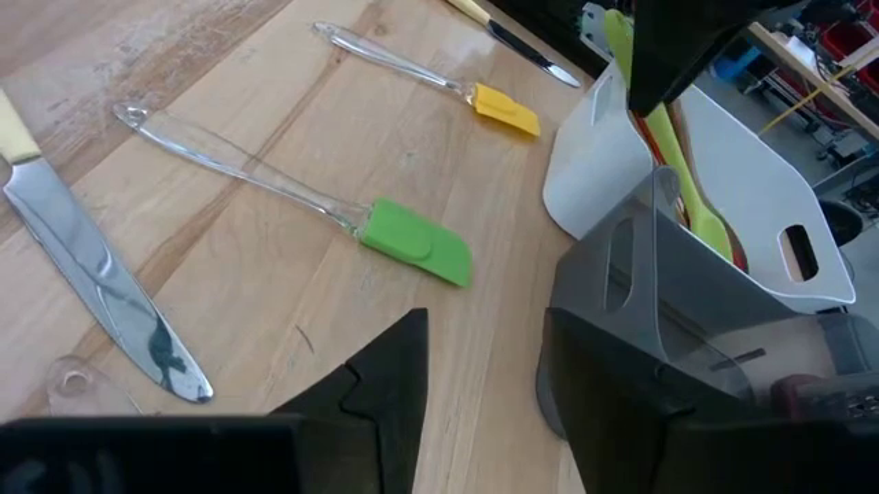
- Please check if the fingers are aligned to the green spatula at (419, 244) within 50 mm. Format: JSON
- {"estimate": true}
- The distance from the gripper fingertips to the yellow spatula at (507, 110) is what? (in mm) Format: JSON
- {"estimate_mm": 256}
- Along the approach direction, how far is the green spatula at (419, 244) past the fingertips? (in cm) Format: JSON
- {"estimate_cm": 11.8}
